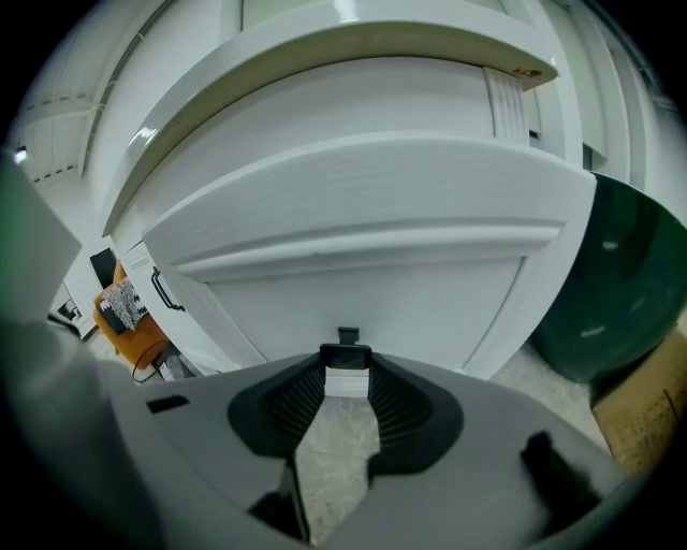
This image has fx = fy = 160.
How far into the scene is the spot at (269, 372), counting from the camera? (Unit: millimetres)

72 mm

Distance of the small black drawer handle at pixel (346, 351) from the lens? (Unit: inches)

4.1 in

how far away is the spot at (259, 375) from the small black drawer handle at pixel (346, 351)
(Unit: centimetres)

5.7 cm

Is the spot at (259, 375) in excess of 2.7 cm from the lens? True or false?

true

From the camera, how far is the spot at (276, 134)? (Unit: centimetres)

11.7 cm

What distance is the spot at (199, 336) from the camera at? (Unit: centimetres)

34.6 cm

